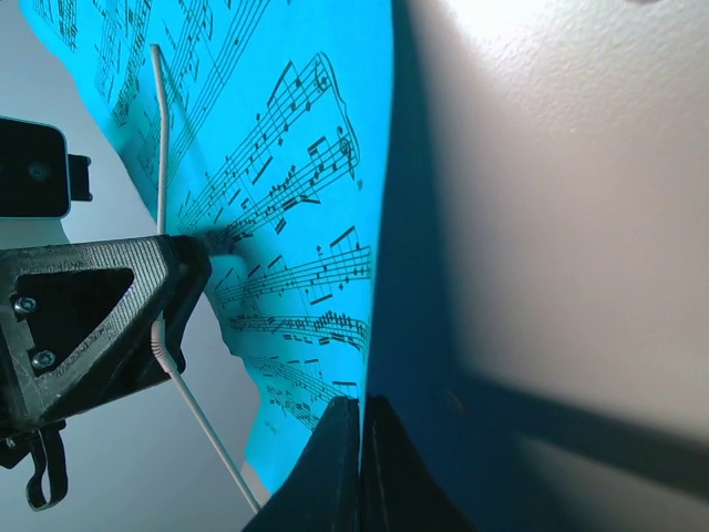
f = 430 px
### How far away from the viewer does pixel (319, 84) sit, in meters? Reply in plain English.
The estimated depth of pixel (319, 84) from the camera is 0.094 m.

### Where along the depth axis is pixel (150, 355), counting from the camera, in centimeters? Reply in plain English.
The distance between the lens and pixel (150, 355) is 17.5 cm.

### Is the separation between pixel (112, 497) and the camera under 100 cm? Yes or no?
Yes.

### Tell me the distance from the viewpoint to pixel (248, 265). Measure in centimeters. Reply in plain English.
The estimated depth of pixel (248, 265) from the camera is 15.9 cm.

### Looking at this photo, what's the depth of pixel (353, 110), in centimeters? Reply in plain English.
From the viewpoint of this photo, pixel (353, 110) is 9.1 cm away.

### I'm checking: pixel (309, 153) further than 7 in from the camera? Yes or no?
No.

